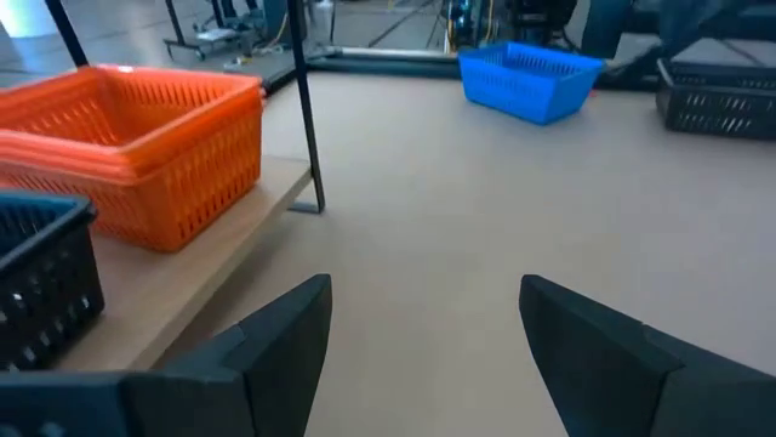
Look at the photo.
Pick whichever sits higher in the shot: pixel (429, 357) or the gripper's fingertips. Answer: The gripper's fingertips.
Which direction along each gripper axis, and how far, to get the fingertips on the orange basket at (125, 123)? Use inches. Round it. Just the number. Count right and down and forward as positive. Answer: [-9, -1, 9]
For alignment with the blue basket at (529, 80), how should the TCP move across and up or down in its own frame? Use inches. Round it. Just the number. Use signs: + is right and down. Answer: [6, -2]
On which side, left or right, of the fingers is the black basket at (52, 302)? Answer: left
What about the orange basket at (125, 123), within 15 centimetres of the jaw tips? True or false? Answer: False.
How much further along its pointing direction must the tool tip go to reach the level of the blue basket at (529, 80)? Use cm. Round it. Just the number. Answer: 39
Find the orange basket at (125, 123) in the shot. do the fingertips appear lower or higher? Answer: Lower.
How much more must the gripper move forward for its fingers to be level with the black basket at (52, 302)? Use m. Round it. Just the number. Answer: 0.04
